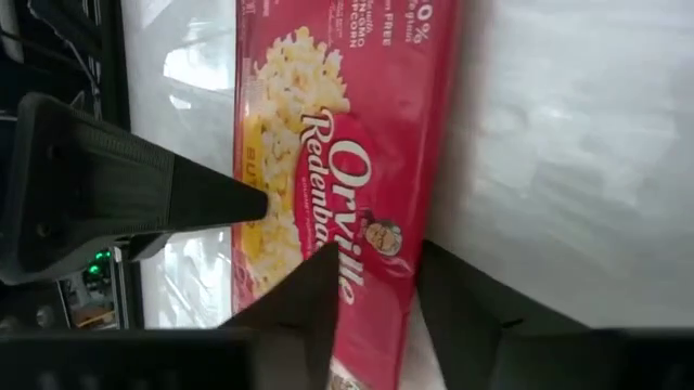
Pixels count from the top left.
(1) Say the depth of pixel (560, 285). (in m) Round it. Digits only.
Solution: 0.08
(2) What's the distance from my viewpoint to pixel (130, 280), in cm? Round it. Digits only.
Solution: 38
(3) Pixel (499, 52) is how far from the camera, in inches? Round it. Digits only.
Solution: 3
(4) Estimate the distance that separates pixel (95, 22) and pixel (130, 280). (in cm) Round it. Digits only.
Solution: 26
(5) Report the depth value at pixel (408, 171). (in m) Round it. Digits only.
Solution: 0.10
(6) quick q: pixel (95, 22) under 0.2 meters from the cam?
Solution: no
